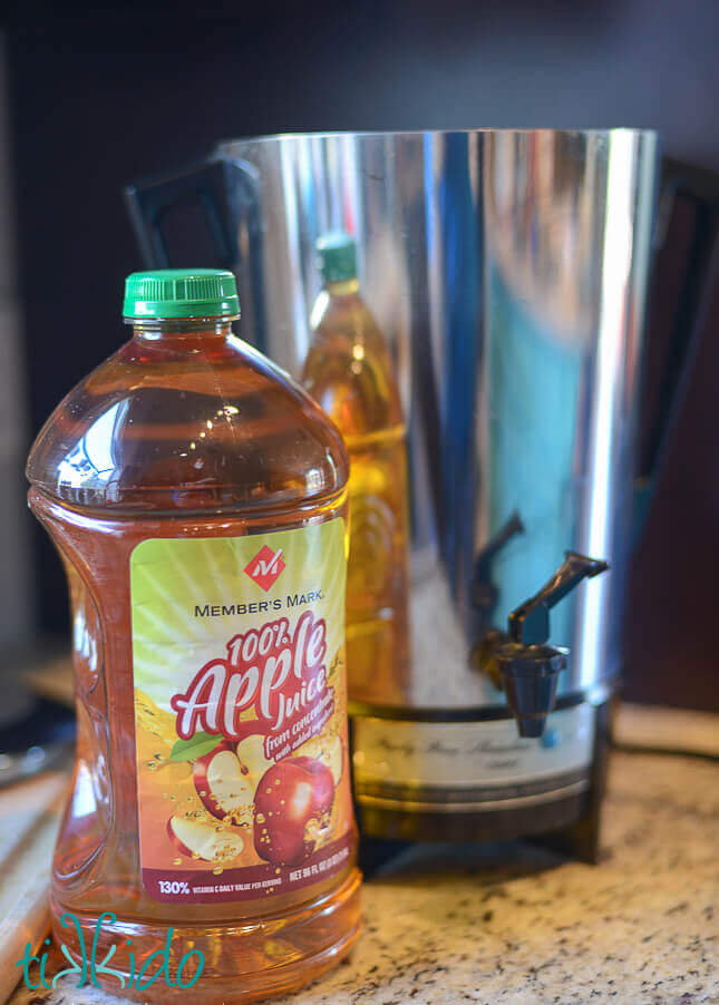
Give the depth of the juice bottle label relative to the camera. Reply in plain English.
Maybe 709 mm.
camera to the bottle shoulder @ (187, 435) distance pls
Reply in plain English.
Roughly 716 mm from the viewpoint.
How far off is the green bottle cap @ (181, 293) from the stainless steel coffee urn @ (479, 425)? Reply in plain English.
About 148 mm, straight-line.
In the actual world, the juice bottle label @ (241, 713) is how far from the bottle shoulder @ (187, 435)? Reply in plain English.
My estimate is 116 mm.
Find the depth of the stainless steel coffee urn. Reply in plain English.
771 mm.
